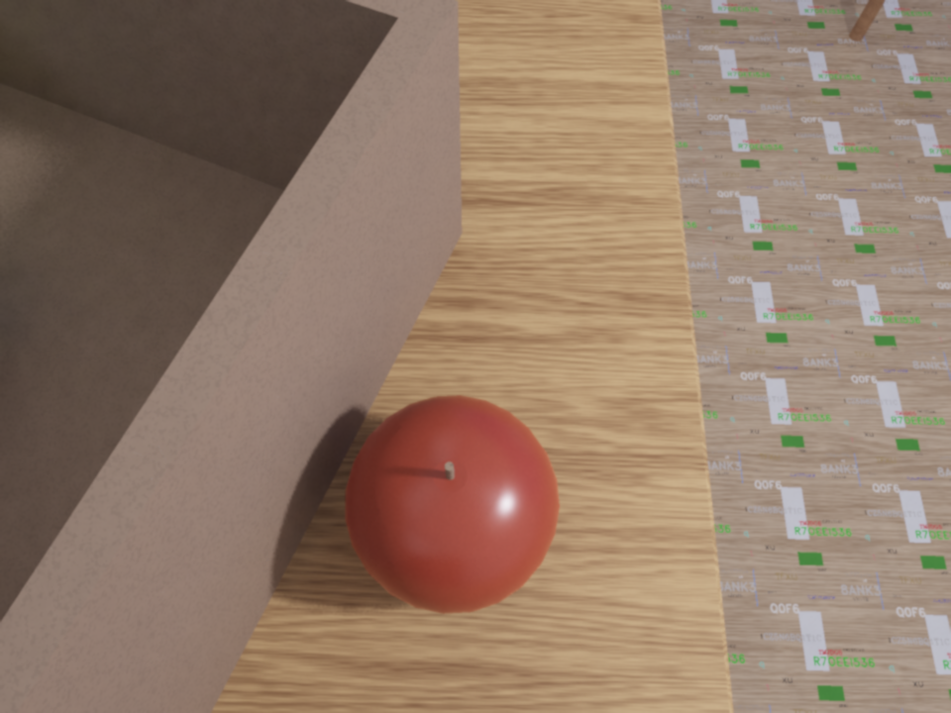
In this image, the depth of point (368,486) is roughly 22.2 cm.
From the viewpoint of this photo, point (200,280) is 31.1 cm away.
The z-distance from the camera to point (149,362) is 29.6 cm.
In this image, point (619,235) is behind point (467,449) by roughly 10.6 cm.
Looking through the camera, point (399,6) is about 21.4 cm away.
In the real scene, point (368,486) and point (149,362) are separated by 12.7 cm, point to point.
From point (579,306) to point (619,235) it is 4.0 cm.
